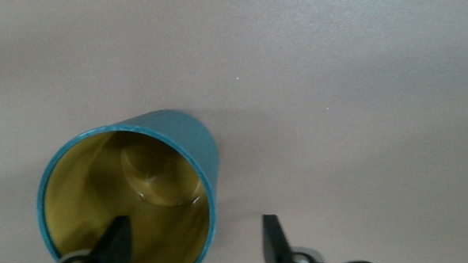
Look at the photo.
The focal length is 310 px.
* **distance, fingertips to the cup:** 5.8 cm
